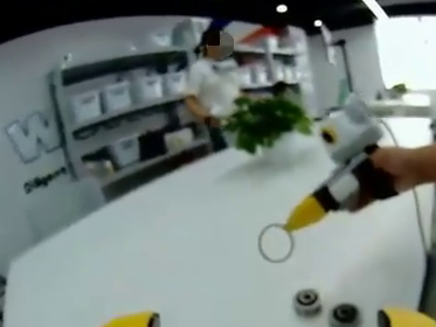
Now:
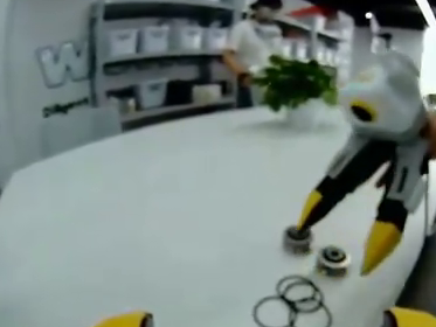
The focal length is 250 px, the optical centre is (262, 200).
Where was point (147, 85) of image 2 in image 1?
[120, 144]
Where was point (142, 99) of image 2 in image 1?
[117, 159]
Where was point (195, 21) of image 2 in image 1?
[153, 69]
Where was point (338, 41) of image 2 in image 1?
[294, 56]
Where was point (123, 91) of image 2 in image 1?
[97, 154]
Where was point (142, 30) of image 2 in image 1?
[103, 90]
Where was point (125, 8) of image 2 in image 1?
[82, 70]
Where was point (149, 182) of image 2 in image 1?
[149, 264]
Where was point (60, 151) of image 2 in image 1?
[50, 232]
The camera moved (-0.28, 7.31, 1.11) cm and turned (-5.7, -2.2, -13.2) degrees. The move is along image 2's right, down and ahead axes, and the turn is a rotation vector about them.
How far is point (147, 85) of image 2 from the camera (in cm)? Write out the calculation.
In image 1: (120, 144)
Lens distortion: too large to triangulate
Depth by eye ≈ 204.7 cm
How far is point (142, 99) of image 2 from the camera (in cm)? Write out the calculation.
In image 1: (117, 159)
Lens distortion: too large to triangulate
Depth by eye ≈ 207.3 cm
